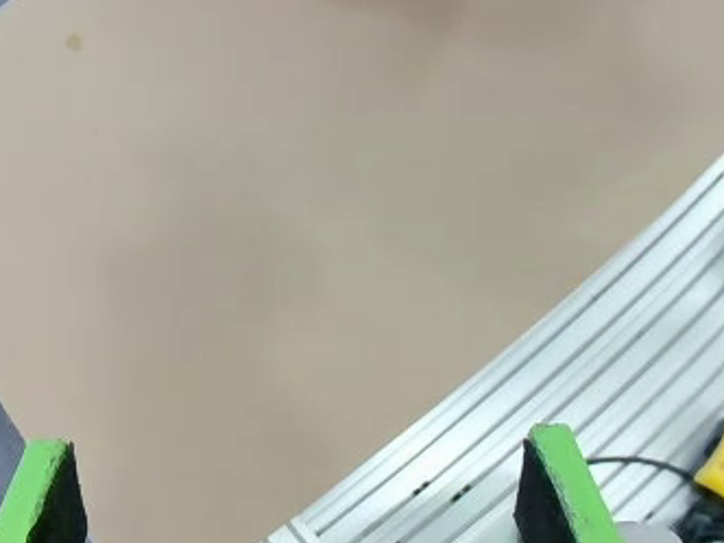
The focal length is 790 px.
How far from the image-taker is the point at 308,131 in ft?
2.325

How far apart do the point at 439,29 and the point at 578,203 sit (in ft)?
0.685

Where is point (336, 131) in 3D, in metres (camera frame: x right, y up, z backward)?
(-0.022, 0.125, -0.708)

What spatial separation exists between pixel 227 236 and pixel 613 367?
411 mm

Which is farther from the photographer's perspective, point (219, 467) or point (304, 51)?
point (304, 51)

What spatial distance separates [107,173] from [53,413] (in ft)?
0.747

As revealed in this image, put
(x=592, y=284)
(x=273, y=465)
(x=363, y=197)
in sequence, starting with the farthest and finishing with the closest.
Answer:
1. (x=592, y=284)
2. (x=363, y=197)
3. (x=273, y=465)

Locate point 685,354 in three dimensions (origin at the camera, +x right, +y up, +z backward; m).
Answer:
(0.341, -0.089, -0.788)

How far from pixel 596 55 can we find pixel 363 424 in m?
0.400

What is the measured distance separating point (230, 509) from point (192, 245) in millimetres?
233

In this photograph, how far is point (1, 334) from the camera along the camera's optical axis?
0.683 m

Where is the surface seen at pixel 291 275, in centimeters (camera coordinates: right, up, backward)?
(-6.1, -0.4, -68.3)

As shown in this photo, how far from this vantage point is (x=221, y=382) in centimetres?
66.7

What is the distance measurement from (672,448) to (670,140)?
1.030 ft

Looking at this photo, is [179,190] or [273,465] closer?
[273,465]

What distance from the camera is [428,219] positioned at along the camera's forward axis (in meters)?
0.688

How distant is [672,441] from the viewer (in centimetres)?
77.1

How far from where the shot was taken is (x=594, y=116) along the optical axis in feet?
2.292

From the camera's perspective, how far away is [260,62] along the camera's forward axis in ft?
2.379

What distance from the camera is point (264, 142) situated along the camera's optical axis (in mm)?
709

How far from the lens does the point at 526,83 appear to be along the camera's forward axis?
70.8 centimetres

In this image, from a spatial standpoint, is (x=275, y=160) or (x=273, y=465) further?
(x=275, y=160)

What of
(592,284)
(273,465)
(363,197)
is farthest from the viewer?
(592,284)
